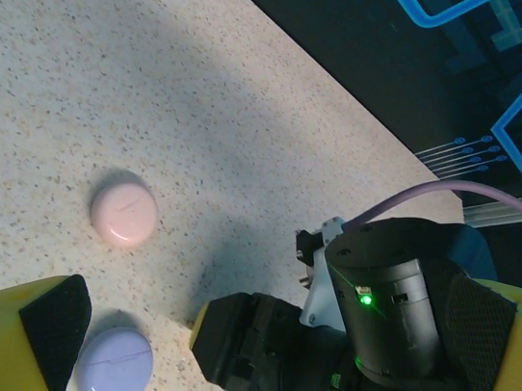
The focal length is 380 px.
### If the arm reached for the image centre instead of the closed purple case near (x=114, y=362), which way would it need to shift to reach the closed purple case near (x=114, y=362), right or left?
Left.

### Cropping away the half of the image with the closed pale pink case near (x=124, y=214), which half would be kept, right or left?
Right.

